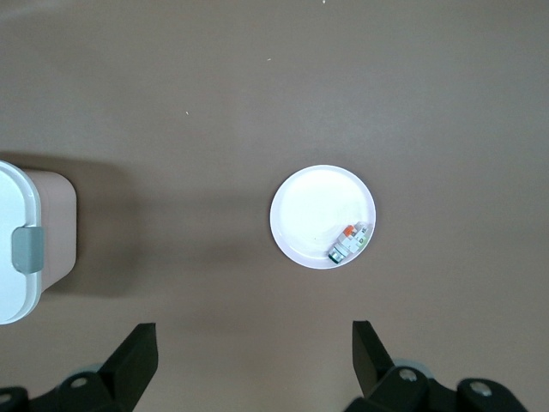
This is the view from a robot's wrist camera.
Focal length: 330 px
(1) How far off is the surface at (484, 190) from whoever took this picture? Use centimeters. Reply in plain English.
Solution: In camera coordinates, the surface at (484, 190) has a depth of 58.4cm.
(2) What is the distance between the camera and the surface at (468, 216)? Use centimeters. Reply in plain English.
Solution: Seen from the camera, the surface at (468, 216) lies at a depth of 59.1cm.
(3) Distance of the surface at (468, 216) relative to the surface at (459, 62)? Use centimeters. Reply in plain English.
Solution: The distance of the surface at (459, 62) from the surface at (468, 216) is about 26.7cm.
(4) From where this photo was taken, how far away is the surface at (238, 125)? Use centimeters. Reply in plain English.
Solution: The scene depth at the surface at (238, 125) is 57.8cm.
(5) Any idea how far the surface at (484, 190) is from the surface at (383, 251)? Use centimeters. Reply in plain English.
Solution: Taking depth into account, the surface at (484, 190) and the surface at (383, 251) are 20.7cm apart.
